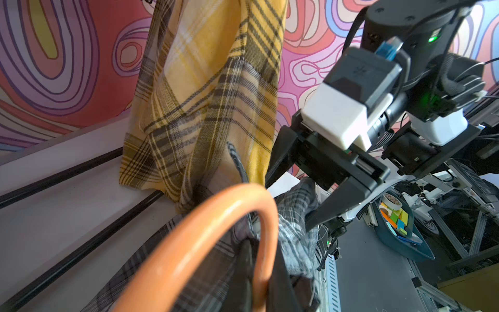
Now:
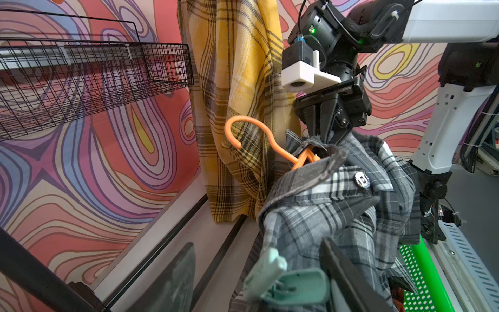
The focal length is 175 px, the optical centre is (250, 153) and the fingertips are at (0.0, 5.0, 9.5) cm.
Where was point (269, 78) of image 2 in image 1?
[232, 64]
